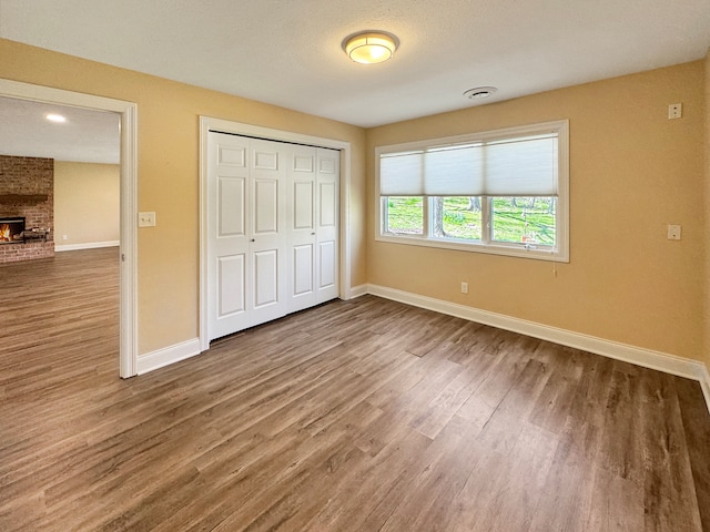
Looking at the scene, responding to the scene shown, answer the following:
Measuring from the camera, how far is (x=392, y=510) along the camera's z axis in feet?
5.18

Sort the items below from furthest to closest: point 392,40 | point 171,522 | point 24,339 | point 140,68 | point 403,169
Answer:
point 403,169, point 24,339, point 140,68, point 392,40, point 171,522

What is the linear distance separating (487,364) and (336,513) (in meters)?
1.93

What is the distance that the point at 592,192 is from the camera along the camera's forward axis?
3.13 m

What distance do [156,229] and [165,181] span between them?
428mm

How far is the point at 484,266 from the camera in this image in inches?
155

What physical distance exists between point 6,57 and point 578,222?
4.56 meters

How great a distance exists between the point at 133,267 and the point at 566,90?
4146 mm

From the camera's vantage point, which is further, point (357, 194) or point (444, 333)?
point (357, 194)

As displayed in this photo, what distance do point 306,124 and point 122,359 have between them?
3.09 metres

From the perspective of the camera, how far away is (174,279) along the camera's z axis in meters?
3.09

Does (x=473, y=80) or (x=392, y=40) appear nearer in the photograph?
(x=392, y=40)

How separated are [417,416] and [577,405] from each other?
1144 mm

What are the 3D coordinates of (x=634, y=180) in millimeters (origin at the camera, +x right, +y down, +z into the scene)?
(2371, -731, 2912)

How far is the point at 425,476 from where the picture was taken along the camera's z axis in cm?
178

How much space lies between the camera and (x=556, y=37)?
2.25 meters

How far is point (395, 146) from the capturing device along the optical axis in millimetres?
4621

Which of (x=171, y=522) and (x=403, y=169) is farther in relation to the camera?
(x=403, y=169)

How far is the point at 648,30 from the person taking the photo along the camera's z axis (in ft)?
7.13

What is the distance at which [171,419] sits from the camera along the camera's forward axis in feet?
7.38

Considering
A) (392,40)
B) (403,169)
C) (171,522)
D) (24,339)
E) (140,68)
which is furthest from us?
(403,169)

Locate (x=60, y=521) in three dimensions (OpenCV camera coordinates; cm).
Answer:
(-130, 113, 151)

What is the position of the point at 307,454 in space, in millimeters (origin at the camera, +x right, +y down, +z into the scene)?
(-266, 1066, 1932)
